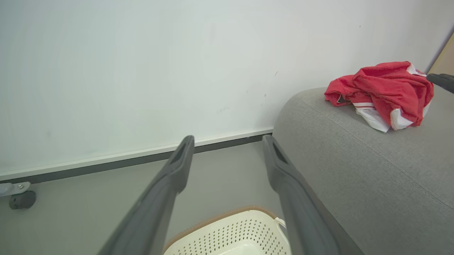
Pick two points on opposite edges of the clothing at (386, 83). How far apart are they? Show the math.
Physical span ≈ 17.3 cm
Endpoints: (365, 121), (399, 61)
Apparent span = √((399 − 365)² + (121 − 61)²) = 69 px
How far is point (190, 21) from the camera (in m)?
0.46
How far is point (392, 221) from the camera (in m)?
0.34
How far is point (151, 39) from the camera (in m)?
0.45
